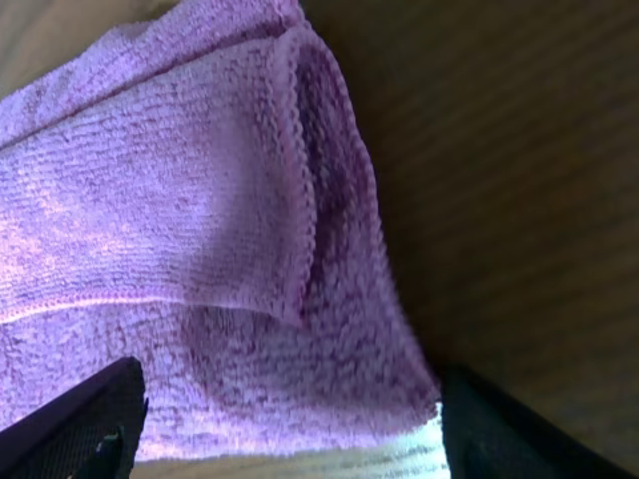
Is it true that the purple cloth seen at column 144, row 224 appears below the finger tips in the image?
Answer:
no
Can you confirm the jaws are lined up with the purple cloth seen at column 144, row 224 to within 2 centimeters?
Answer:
no
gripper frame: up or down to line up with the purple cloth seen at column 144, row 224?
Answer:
up
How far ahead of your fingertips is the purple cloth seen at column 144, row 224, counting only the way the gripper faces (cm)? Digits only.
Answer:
3.3
